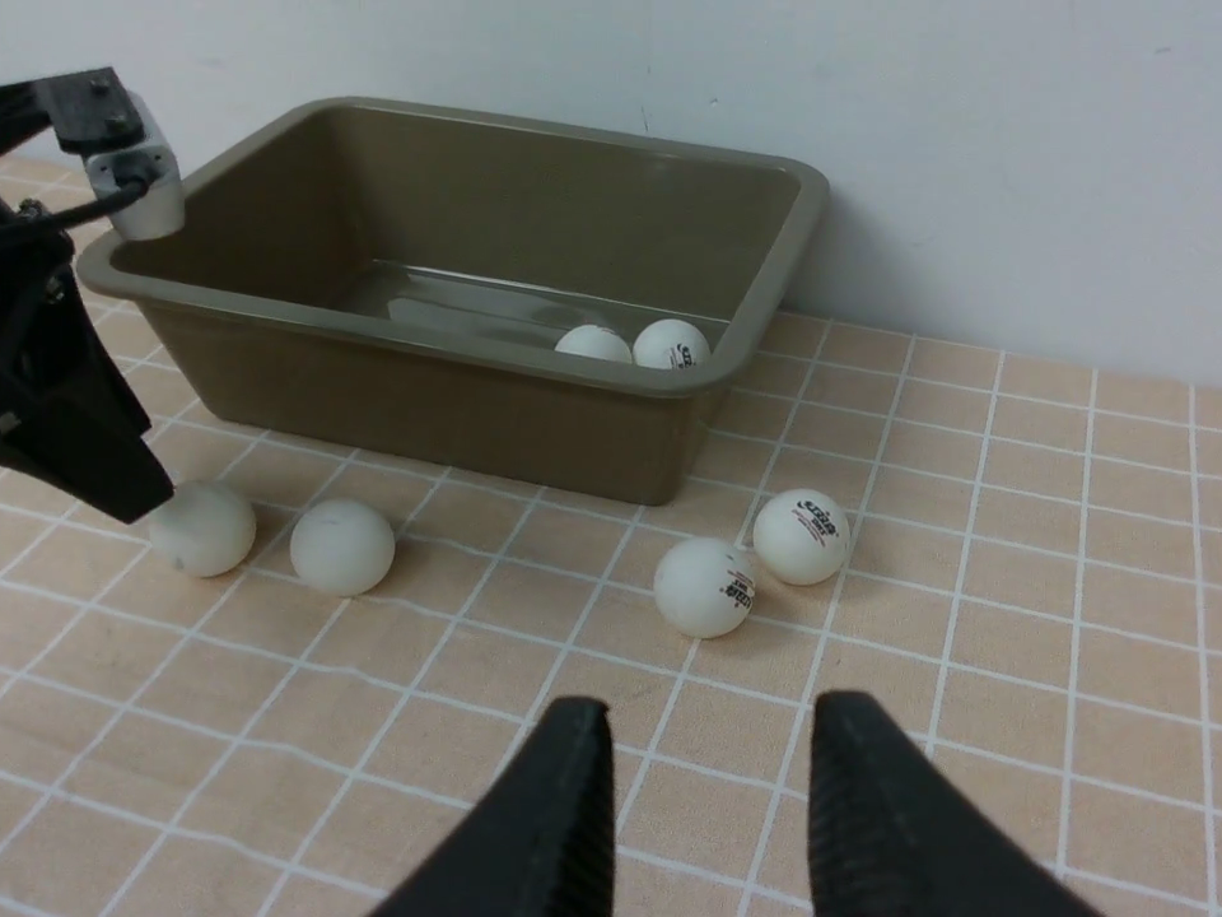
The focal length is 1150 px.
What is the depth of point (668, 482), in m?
0.515
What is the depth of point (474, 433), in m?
0.520
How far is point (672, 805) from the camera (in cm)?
40.1
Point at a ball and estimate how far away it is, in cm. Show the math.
Location: (344, 545)
Endpoints: (290, 547), (395, 547)
Apparent size = 395 - 290 = 105 px
Physical size ≈ 4.1 cm
Distance from the camera = focal length × physical size / apparent size = 1150 × 4.1 / 105 = 44.9 cm
